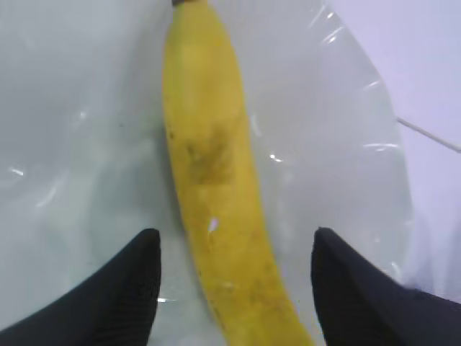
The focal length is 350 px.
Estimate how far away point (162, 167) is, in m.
0.18
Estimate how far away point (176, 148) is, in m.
0.16
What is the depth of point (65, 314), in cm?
7.2
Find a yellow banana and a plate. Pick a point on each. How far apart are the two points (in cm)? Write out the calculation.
Yellow banana: at (252, 308), depth ≈ 16.7 cm
Plate: at (85, 173), depth ≈ 16.1 cm
Difference across the image ≈ 9.9 cm
Depth difference = 16.7 − 16.1 = 0.6 cm
Distance = √(difference across the image² + depth difference²) = √(9.9² + 0.6²) = 9.9 cm
